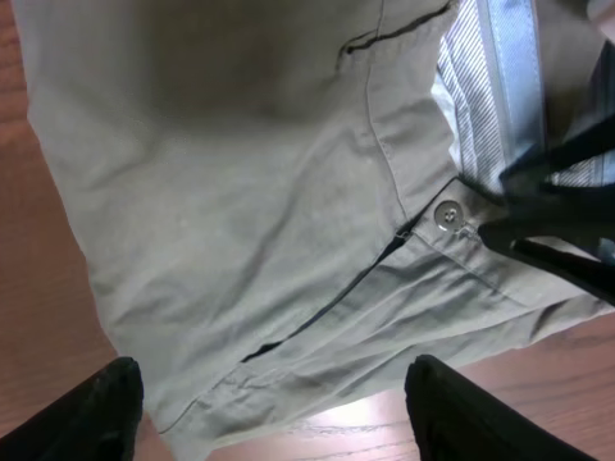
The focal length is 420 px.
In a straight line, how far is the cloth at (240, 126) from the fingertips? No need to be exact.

12 cm

